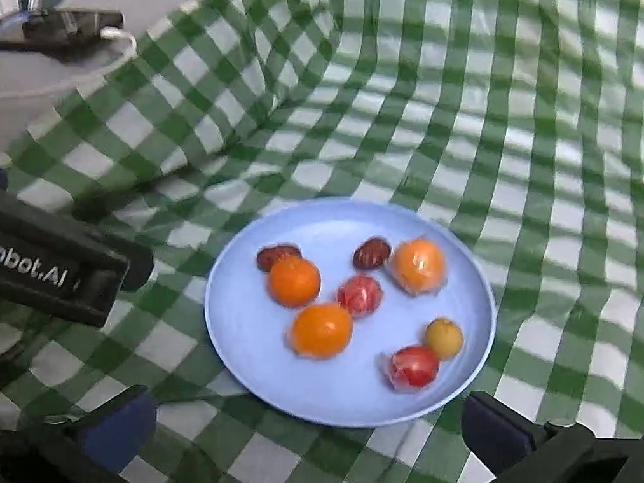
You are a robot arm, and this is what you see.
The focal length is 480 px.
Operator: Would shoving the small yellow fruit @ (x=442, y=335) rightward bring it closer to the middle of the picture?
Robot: no
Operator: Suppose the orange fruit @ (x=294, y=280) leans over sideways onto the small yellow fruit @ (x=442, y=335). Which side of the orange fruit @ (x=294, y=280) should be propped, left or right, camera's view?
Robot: right
